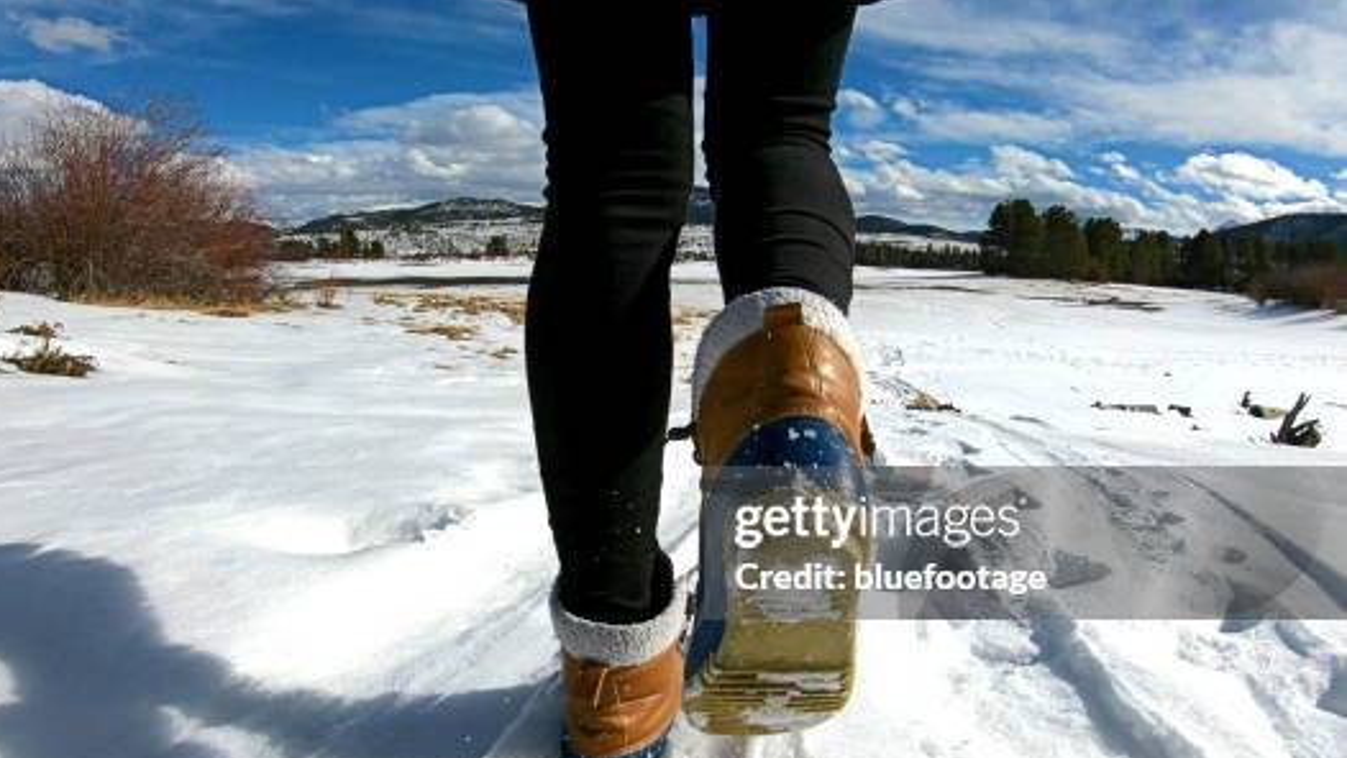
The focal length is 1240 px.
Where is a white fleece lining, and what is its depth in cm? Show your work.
Location: (754, 321)
Endpoints: (700, 341), (843, 318)
Apparent size = √((843 − 700)² + (341 − 318)²) = 145 px
True size ≈ 10.2 cm
Distance = focal length × true size ÷ apparent size = 1240 × 10.2 ÷ 145 = 87.2 cm
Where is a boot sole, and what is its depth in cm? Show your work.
Location: (777, 636)
Endpoints: (741, 733), (830, 490)
Apparent size = √((830 − 741)² + (733 − 490)²) = 259 px
True size ≈ 17.4 cm
Distance = focal length × true size ÷ apparent size = 1240 × 17.4 ÷ 259 = 83.3 cm
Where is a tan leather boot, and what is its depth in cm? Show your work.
Location: (761, 467)
Endpoints: (766, 728), (782, 288)
Apparent size = √((782 − 766)² + (728 − 288)²) = 440 px
True size ≈ 29.8 cm
Distance = focal length × true size ÷ apparent size = 1240 × 29.8 ÷ 440 = 84.0 cm
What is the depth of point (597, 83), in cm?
89.1
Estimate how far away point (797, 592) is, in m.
0.808
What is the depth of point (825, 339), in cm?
86.1
